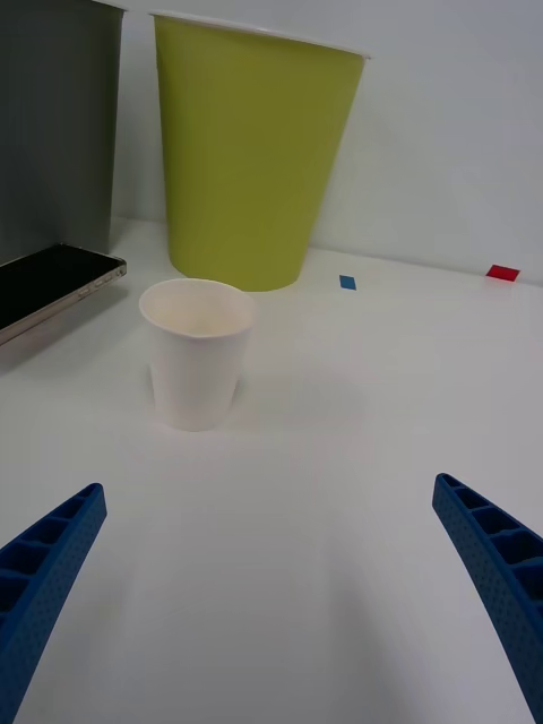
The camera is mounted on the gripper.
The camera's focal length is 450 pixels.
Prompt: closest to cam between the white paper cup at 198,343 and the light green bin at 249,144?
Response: The white paper cup, by the look of it.

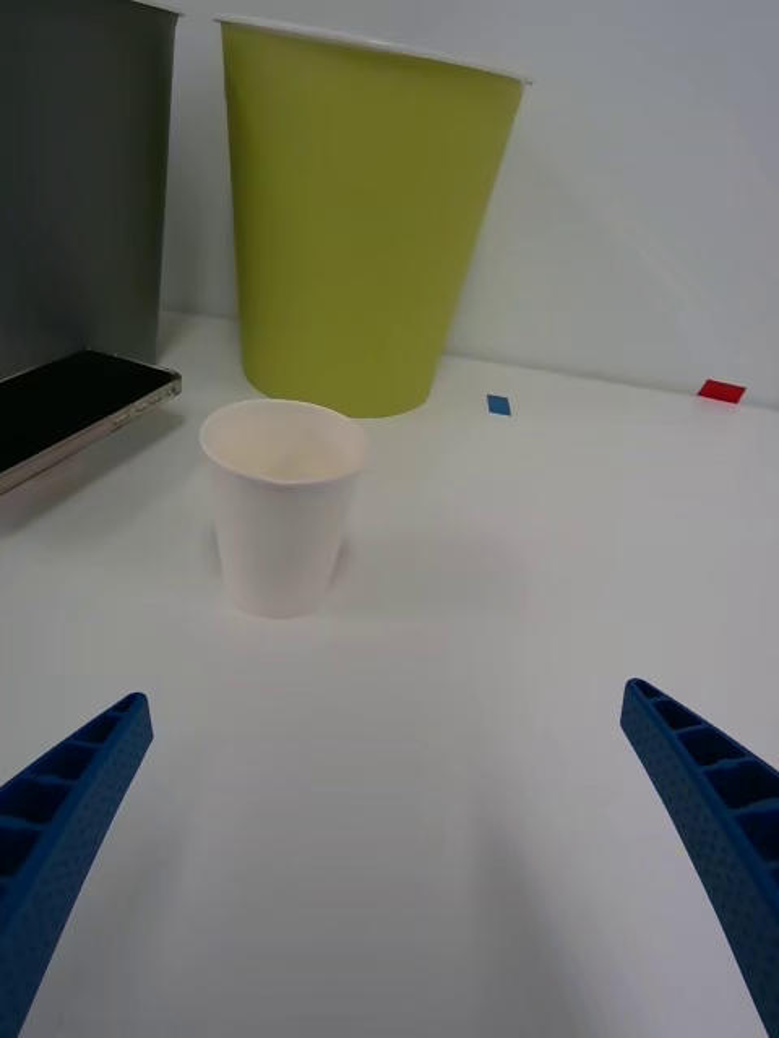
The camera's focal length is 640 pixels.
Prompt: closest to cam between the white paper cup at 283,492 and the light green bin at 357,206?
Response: The white paper cup, by the look of it.

